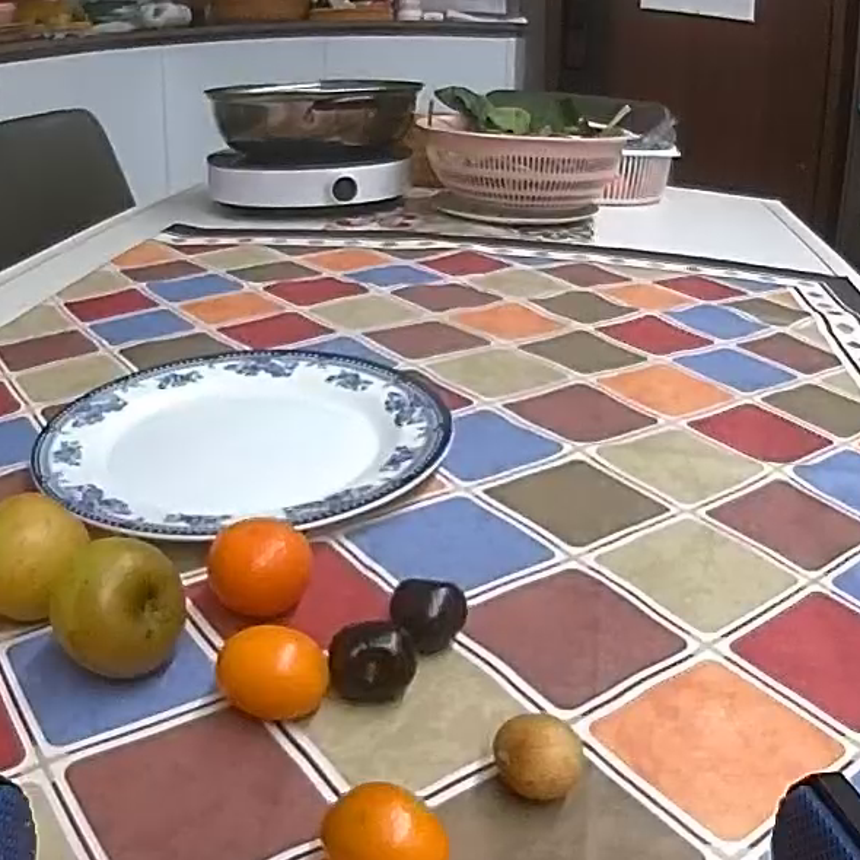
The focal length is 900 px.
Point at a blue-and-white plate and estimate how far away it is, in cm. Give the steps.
Pixel: (305, 438)
Edges: (33, 464), (449, 421)
Size in the image = √((449 - 33)² + (464 - 421)²) = 418 px
Physical size ≈ 21.4 cm
Distance from the camera = focal length · physical size / size in the image = 900 · 21.4 / 418 = 46.1 cm
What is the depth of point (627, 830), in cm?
25.1
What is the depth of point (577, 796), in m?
0.264
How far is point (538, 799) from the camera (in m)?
0.263
